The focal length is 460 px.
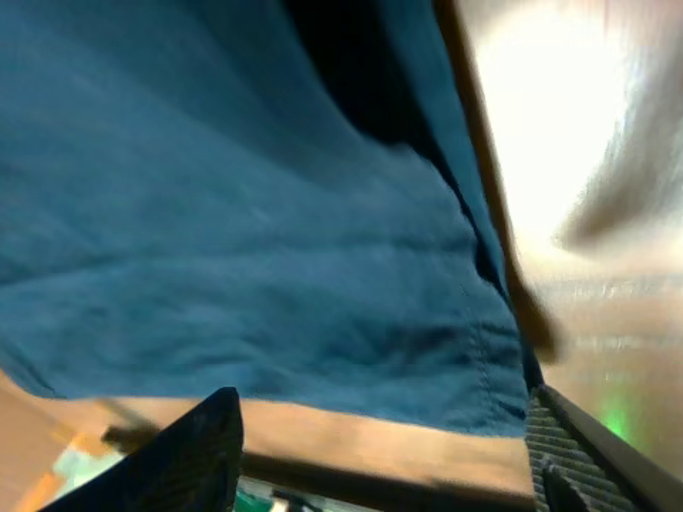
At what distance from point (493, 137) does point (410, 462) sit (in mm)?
215

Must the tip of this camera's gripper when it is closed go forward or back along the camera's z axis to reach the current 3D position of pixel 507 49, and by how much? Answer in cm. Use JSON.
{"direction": "back", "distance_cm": 2.4}

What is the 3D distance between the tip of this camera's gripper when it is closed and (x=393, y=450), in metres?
0.168

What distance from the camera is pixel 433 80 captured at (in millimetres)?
80

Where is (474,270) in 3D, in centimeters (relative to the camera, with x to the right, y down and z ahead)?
(3.3, 0.4, 11.0)

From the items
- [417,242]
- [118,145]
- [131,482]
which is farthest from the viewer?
[118,145]

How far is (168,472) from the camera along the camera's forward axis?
6.6 cm

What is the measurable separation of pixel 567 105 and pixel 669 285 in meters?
0.047

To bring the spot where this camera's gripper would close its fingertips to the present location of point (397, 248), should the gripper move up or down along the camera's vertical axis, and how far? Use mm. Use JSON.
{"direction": "up", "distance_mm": 36}

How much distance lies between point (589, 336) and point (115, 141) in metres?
0.137

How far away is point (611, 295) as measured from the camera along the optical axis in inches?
3.92

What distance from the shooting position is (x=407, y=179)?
9.9 cm

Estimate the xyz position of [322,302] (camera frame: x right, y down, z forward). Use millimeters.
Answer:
(-6, 14, 145)

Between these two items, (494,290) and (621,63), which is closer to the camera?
(621,63)

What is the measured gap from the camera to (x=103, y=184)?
0.149 metres

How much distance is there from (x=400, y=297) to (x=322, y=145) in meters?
0.049

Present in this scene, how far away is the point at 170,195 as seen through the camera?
5.50 inches

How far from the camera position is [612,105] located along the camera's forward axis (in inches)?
2.75

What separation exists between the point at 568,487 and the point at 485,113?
0.066 metres

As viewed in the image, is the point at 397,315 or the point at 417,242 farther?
the point at 397,315

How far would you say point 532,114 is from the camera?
0.077m

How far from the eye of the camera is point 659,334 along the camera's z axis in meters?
0.102

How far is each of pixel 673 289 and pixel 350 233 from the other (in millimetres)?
74

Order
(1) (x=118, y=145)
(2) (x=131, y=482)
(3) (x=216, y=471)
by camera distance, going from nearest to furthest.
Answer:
(2) (x=131, y=482)
(3) (x=216, y=471)
(1) (x=118, y=145)

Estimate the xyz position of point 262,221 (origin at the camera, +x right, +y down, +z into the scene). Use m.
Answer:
(-0.022, -0.010, 0.131)

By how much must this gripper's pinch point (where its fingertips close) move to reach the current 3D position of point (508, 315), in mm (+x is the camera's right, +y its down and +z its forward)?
(35, -19, 22)

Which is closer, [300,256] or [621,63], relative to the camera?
[621,63]
